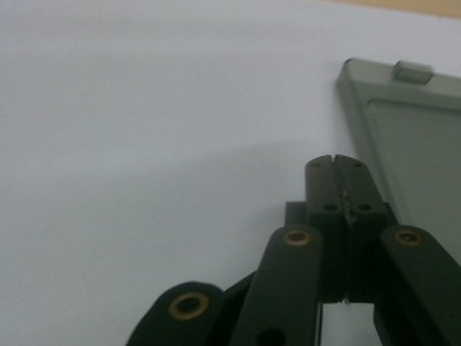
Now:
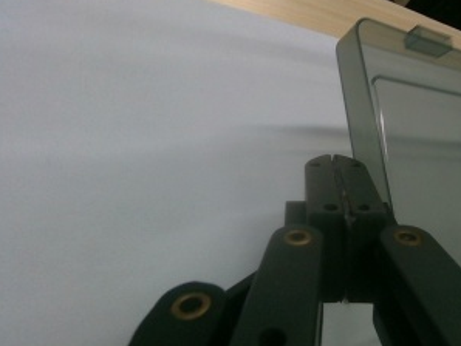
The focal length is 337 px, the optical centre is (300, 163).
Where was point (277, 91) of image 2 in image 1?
[281, 71]
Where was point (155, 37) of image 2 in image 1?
[150, 32]
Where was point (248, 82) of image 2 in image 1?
[248, 65]
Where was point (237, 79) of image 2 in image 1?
[236, 64]
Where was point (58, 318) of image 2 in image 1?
[66, 315]
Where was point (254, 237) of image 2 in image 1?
[260, 225]
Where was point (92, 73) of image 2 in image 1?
[88, 76]
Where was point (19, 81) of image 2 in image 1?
[21, 93]
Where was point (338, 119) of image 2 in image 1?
hidden
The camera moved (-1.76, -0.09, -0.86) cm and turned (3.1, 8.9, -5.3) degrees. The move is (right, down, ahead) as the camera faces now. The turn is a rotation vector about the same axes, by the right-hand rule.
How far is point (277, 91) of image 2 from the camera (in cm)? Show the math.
Match in image 1: (281, 71)
Lens distortion: small
With the camera's turn undone = (281, 71) rotated by (-3.1, -8.9, 5.3) degrees = (236, 85)
Parallax in x = 236 - 277 = -41 px
Pixels from centre = 236 - 300 = -64 px
Depth = (focal length × move right - pixels from centre × move ahead) / parallax = (337 × (-1.76) - (-64) × (-0.86)) / (-41) = (-593.12 - 55.04) / (-41) = -648.16 / (-41) = 15.8 cm
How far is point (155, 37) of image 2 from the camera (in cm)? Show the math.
Match in image 1: (150, 32)
Lens distortion: small
With the camera's turn undone = (150, 32) rotated by (-3.1, -8.9, 5.3) degrees = (100, 26)
Parallax in x = 100 - 155 = -55 px
Pixels from centre = 100 - 300 = -200 px
Depth = (focal length × move right - pixels from centre × move ahead) / parallax = (337 × (-1.76) - (-200) × (-0.86)) / (-55) = (-593.12 - 172) / (-55) = -765.12 / (-55) = 13.9 cm
